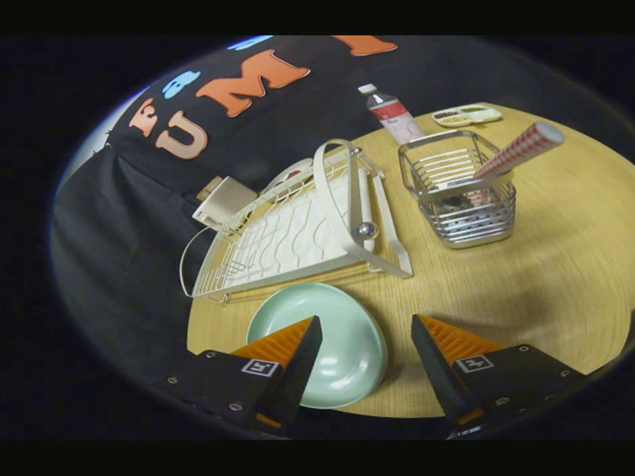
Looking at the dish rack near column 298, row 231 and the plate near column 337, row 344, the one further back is the dish rack.
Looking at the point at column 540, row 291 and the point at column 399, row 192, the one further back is the point at column 399, row 192.
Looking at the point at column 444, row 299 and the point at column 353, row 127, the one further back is the point at column 353, row 127.
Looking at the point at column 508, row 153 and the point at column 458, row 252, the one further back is the point at column 458, row 252.
